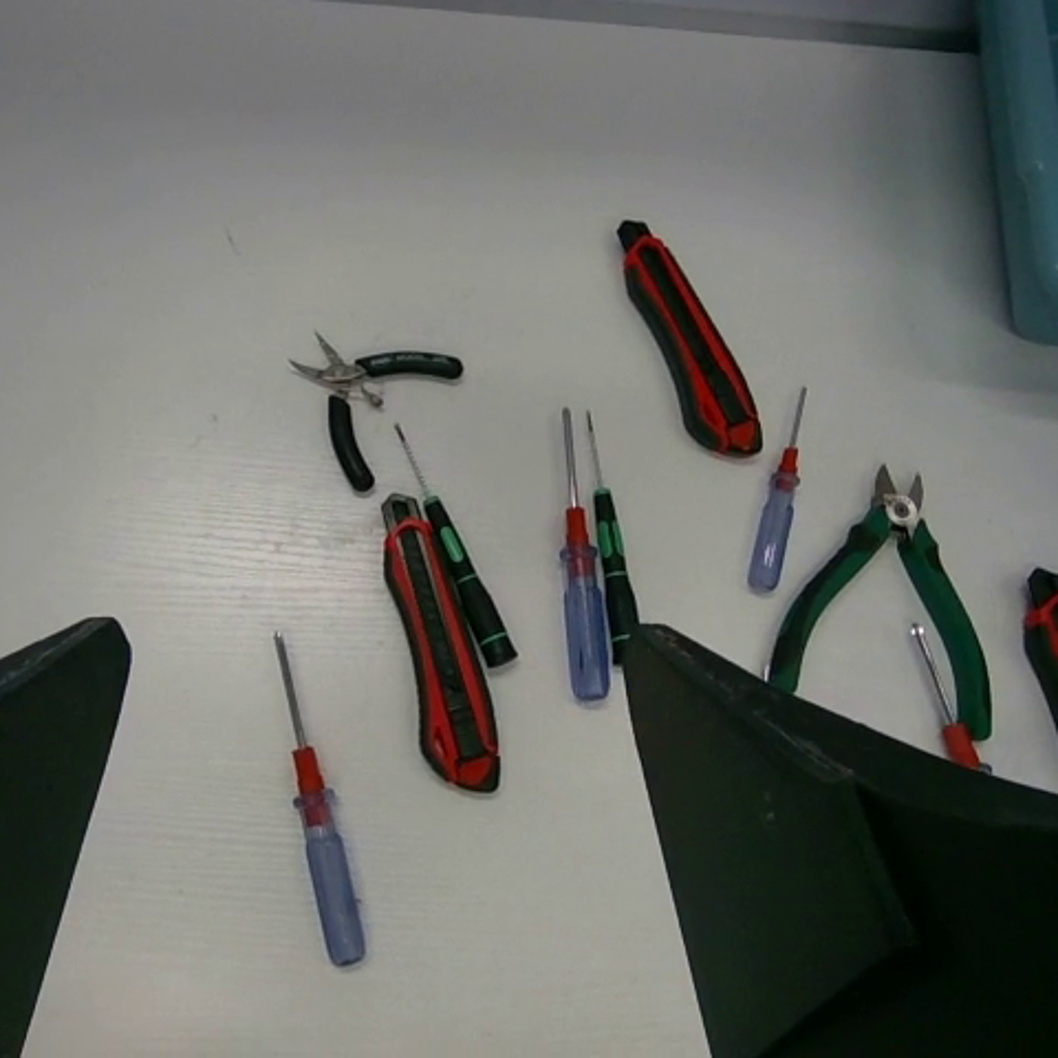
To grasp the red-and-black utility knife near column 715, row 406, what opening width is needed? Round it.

3 cm

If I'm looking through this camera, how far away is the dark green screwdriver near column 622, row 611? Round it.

46 cm

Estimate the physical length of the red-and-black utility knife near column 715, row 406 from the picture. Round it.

16 cm

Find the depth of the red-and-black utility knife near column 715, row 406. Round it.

48 cm

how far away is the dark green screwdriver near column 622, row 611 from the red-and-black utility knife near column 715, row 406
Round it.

13 cm

